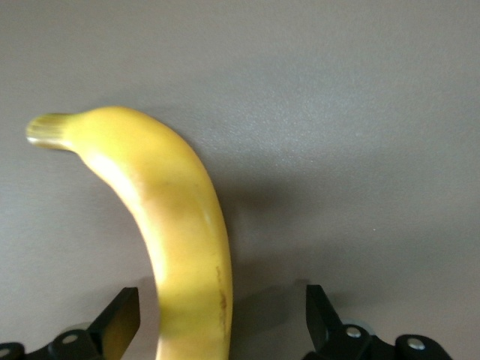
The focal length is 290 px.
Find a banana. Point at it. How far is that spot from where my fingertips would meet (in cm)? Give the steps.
Where the fingertips would meet: at (224, 293), depth ≈ 16.4 cm
Banana: at (148, 165), depth ≈ 12.2 cm
Forward = object depth − fingertip depth = 12.2 − 16.4 = -4.2 cm
Right of the fingertips ≈ -2.9 cm
Down from the fingertips ≈ -7.0 cm
Straight-line distance = √(forward² + right² + down²) = √((-4.2)² + (-2.9)² + (-7.0)²) = 8.7 cm
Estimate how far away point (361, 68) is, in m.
0.143
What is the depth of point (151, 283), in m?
0.153
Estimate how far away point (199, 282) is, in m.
0.122
